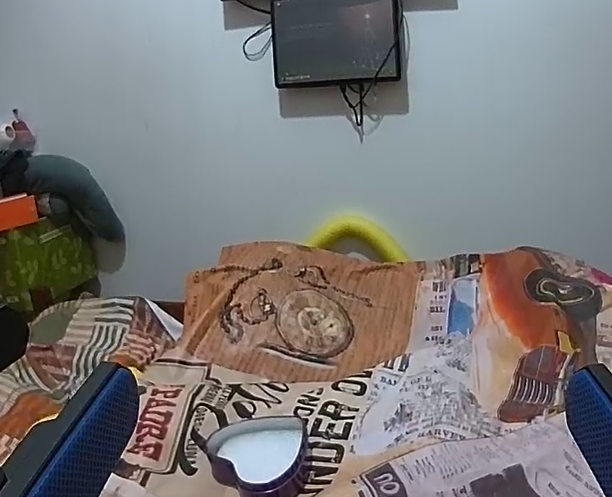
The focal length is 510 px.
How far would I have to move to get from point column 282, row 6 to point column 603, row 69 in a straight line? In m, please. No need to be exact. 1.0 metres
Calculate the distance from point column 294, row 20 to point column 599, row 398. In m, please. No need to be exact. 1.5 metres
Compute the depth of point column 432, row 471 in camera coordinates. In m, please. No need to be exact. 0.4 metres
